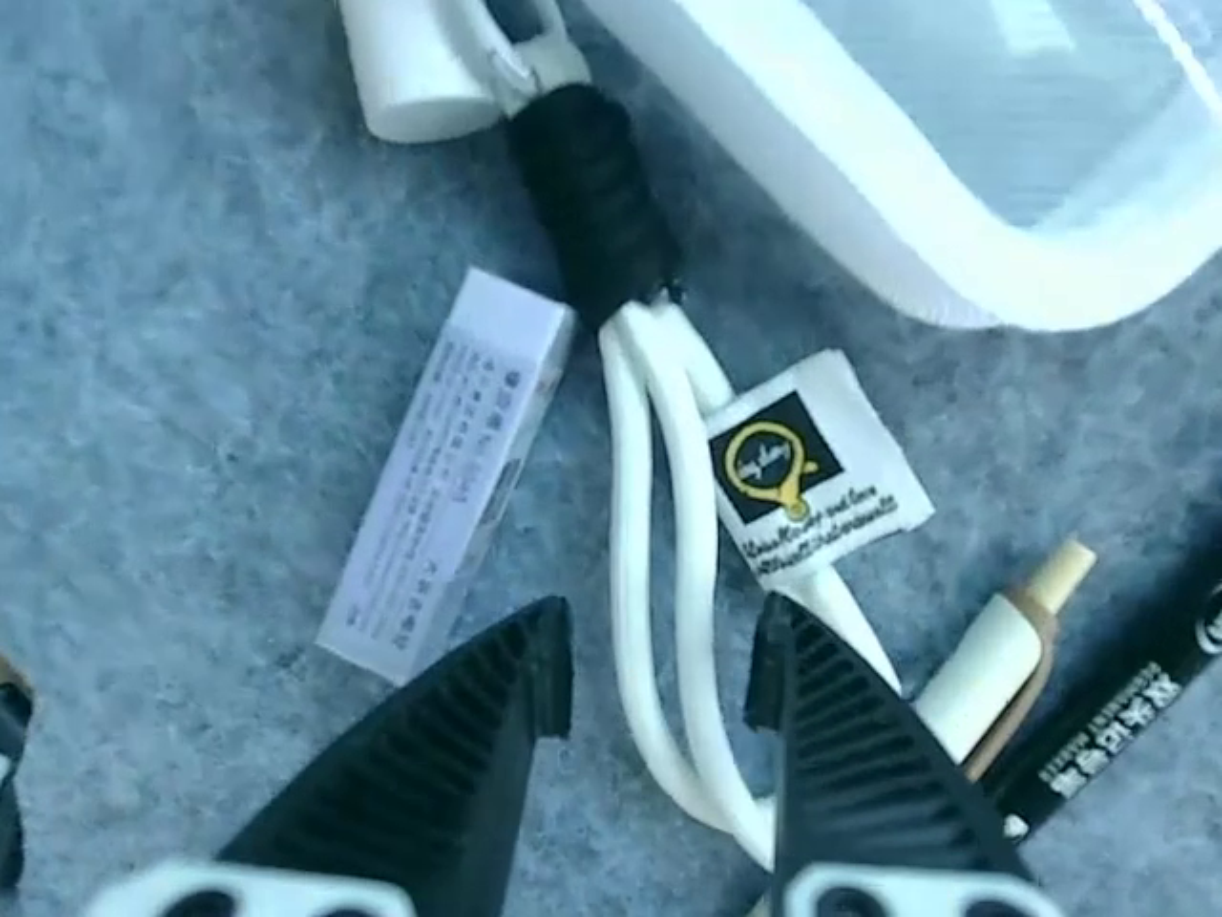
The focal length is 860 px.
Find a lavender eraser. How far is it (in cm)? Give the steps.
Pixel: (449, 480)
Edges: (368, 670), (526, 291)
Apparent span = sqrt((526 - 368)**2 + (670 - 291)**2) = 411 px
Actual span ~ 6.0 cm
Depth = focal length * actual span / apparent span = 860 * 6.0 / 411 = 12.6 cm
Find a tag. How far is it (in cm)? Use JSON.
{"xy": [812, 469], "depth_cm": 12.7}
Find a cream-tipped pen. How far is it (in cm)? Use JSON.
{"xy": [993, 640], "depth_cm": 13.0}
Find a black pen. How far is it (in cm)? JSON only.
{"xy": [1127, 709], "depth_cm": 13.0}
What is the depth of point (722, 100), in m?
0.10
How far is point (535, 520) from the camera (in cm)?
13.8
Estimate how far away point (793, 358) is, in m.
0.13
